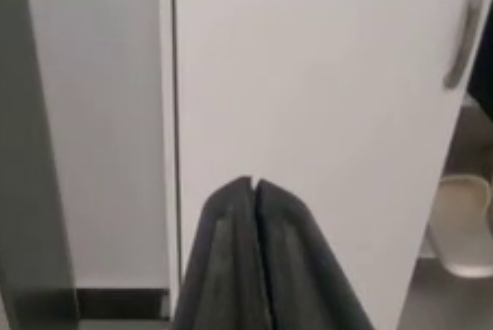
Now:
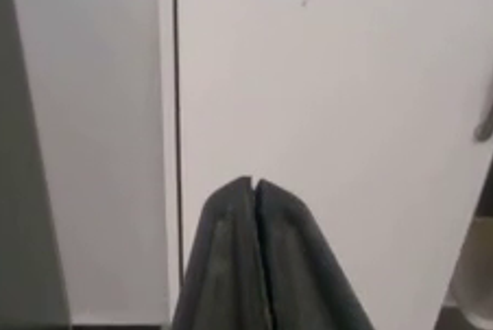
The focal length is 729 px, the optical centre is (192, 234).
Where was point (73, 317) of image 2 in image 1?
[77, 281]
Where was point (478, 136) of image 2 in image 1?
[447, 84]
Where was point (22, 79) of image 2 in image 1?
[32, 46]
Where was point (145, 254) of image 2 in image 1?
[146, 219]
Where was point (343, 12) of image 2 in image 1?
out of view
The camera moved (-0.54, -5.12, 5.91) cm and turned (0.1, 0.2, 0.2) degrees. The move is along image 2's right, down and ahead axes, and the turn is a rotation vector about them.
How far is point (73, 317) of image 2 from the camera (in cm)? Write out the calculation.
Same point in image 1: (77, 281)
Lens distortion: small
With the camera's turn undone = (77, 281) rotated by (-0.1, -0.2, -0.2) degrees = (75, 283)
Shift in y = 283 - 317 = -34 px
Pixels from centre = 283 - 234 = 49 px
Depth = (focal length × move down - pixels from centre × move ahead) / shift = (729 × (-5.12) - 49 × 5.91) / (-34) = (-3732.48 - 289.59) / (-34) = -4022.07 / (-34) = 118.3 cm
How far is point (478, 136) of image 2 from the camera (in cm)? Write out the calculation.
Same point in image 1: (447, 84)
Lens distortion: small
With the camera's turn undone = (447, 84) rotated by (-0.1, -0.2, -0.2) degrees = (444, 85)
Shift in y = 85 - 136 = -51 px
Pixels from centre = 85 - 234 = -149 px
Depth = (focal length × move down - pixels from centre × move ahead) / shift = (729 × (-5.12) - (-149) × 5.91) / (-51) = (-3732.48 - (-880.59)) / (-51) = -2851.89 / (-51) = 55.9 cm
